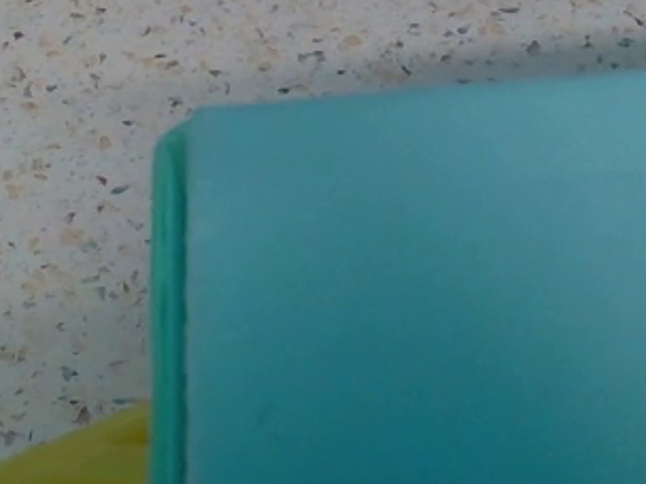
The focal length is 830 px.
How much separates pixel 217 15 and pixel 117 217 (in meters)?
0.056

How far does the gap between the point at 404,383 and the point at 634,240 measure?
0.65 inches

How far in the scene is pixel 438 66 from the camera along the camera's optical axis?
18.0cm

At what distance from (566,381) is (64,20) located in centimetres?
16.8

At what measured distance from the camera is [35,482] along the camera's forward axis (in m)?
0.071

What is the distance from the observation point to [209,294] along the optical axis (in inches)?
2.00

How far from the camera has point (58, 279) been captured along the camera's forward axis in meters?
0.158

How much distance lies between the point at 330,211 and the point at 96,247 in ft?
0.385

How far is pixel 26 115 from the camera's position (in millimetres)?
175

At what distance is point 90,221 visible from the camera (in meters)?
0.163

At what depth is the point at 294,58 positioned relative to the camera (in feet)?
0.596

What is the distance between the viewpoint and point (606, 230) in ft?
0.172

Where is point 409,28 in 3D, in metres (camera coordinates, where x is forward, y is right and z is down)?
(0.185, 0.019, -0.048)

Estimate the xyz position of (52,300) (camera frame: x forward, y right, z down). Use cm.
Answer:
(15.6, -5.2, 1.1)

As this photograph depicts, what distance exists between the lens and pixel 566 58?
0.594ft

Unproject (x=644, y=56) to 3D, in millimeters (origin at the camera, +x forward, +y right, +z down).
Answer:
(181, 69, -40)

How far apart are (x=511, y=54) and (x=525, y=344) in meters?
0.142
